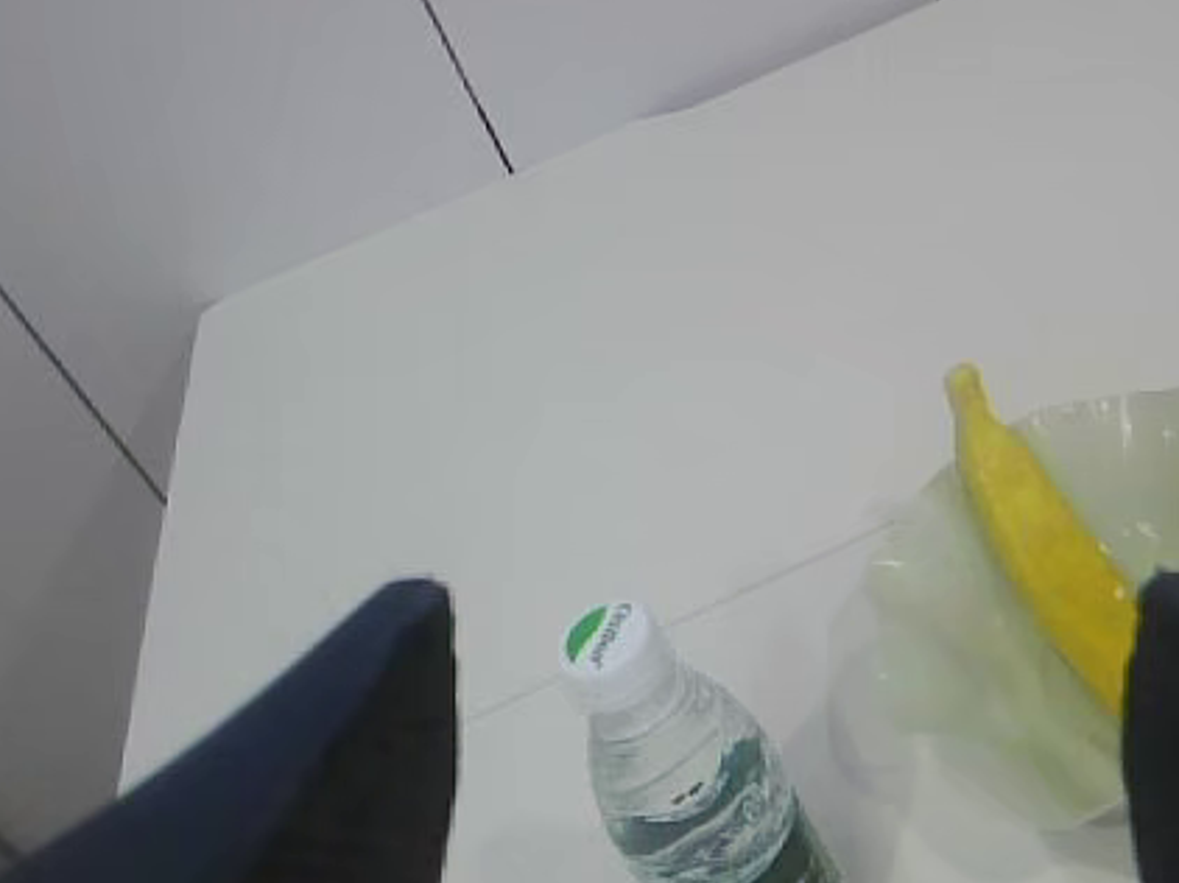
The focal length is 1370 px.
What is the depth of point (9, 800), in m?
1.34
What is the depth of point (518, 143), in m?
1.14
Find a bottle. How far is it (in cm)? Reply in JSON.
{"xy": [699, 811], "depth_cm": 42.6}
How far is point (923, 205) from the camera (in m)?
0.90
